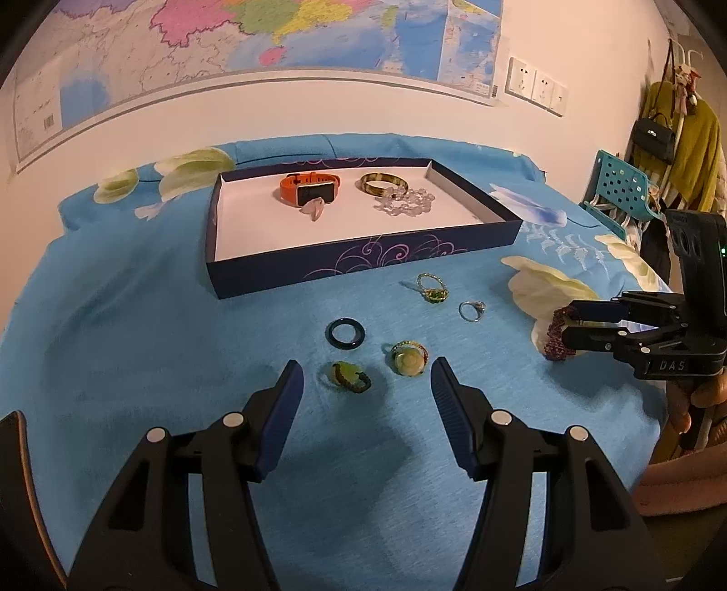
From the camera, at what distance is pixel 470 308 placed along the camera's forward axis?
0.200 metres

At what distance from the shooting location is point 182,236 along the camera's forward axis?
0.738 ft

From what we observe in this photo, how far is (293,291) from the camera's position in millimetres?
193

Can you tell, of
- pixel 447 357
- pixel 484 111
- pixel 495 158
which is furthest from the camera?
pixel 495 158

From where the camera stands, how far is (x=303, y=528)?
8.7 cm

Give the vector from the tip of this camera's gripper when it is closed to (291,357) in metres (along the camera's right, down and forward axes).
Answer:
(-0.043, 0.002, 0.024)

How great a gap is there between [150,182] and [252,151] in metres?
0.163

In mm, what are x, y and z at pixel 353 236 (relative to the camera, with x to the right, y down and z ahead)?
(-11, -51, 251)

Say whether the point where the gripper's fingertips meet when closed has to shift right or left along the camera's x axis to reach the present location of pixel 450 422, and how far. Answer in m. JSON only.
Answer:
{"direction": "right", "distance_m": 0.030}

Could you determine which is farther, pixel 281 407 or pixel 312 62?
pixel 312 62

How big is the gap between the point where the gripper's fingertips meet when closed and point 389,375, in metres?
0.029

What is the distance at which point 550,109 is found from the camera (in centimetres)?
47.2

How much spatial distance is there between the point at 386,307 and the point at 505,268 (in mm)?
134

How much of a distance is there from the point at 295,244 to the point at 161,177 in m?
0.273

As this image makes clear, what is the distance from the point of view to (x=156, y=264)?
19.3 centimetres

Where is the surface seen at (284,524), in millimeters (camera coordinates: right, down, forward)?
(-36, 101, 87)

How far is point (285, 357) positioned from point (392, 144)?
1.297ft

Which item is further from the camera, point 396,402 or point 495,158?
point 495,158

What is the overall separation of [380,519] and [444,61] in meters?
0.578

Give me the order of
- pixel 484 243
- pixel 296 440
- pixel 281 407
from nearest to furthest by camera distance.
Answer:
pixel 281 407
pixel 296 440
pixel 484 243

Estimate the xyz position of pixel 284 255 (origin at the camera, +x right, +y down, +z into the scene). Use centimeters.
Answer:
(-5.3, -2.5, 17.8)

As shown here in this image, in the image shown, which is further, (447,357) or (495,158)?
(495,158)

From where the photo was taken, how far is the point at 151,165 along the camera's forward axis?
286mm

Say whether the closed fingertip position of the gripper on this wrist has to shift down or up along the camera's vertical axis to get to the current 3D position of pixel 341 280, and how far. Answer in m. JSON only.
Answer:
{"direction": "up", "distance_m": 0.044}

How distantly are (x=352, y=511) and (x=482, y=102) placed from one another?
62.5 cm

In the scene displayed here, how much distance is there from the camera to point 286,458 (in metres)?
0.112

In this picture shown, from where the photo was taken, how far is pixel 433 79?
1.211 ft
